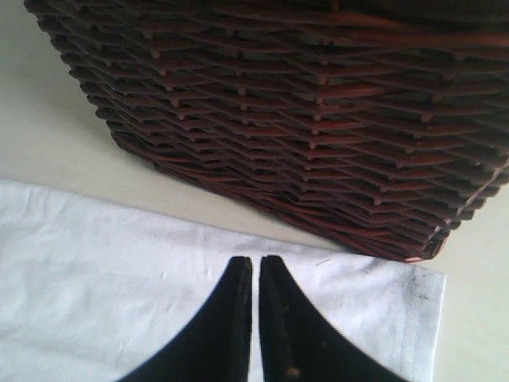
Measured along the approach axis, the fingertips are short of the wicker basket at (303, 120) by 8.7 cm.
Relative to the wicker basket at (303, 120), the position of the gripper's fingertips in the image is lower.
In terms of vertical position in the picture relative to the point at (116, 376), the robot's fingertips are further up.
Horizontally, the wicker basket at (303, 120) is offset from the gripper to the right.
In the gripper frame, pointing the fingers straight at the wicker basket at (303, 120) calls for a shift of 2.4 cm to the right and 3.2 cm up.
